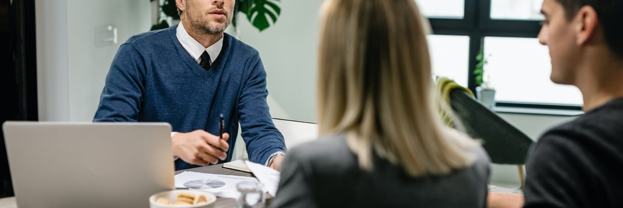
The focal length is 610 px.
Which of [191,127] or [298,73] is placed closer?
[191,127]

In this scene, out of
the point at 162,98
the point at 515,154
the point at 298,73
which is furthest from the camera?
the point at 298,73

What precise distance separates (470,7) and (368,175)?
3.63 meters

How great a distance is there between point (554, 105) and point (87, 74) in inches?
120

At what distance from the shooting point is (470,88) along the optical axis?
14.2 ft

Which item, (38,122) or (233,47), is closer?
(38,122)

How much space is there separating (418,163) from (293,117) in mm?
3585

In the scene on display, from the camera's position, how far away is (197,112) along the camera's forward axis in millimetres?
2072

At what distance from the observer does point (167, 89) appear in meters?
2.04

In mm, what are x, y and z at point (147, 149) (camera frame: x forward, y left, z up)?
(1229, 331, -92)

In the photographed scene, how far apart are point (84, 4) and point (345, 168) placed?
110 inches

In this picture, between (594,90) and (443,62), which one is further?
(443,62)

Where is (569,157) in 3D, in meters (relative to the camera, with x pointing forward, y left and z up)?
(0.90, -0.38, -0.08)

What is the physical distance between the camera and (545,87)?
425 centimetres

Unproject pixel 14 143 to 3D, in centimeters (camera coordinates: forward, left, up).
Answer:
(124, 60, -8)

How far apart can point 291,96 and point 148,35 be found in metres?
2.32

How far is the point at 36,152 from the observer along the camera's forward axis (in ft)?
4.06

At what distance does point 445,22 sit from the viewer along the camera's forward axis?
4293 millimetres

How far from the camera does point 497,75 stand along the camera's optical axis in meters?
4.29

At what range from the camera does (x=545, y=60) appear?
4215 mm

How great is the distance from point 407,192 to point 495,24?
3.63m

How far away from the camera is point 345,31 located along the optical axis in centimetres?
86

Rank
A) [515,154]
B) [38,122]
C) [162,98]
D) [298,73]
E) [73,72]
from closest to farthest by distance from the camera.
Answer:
1. [38,122]
2. [515,154]
3. [162,98]
4. [73,72]
5. [298,73]
